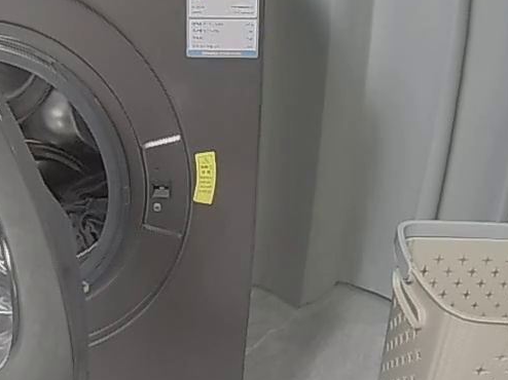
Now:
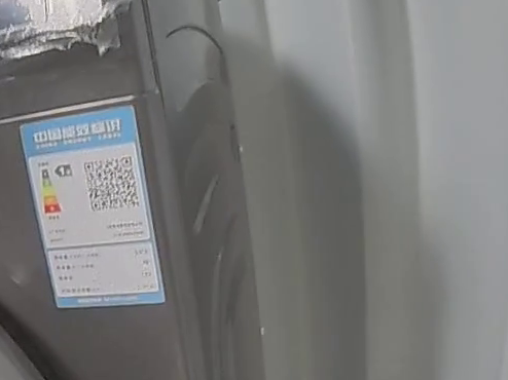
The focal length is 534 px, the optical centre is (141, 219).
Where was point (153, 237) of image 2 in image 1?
[258, 22]
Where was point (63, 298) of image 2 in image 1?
[192, 50]
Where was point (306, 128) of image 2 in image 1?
[289, 8]
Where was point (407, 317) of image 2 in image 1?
[347, 169]
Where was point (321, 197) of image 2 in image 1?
[293, 64]
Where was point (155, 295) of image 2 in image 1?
[252, 53]
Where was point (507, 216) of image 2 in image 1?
[432, 99]
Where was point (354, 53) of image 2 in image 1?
out of view
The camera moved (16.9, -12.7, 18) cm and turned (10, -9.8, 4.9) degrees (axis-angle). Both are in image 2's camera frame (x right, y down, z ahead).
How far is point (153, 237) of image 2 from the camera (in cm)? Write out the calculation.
In image 1: (258, 22)
Lens distortion: too large to triangulate
Estimated depth ≈ 29.3 cm
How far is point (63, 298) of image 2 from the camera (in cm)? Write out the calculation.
In image 1: (192, 50)
Lens distortion: too large to triangulate
Estimated depth ≈ 31.9 cm
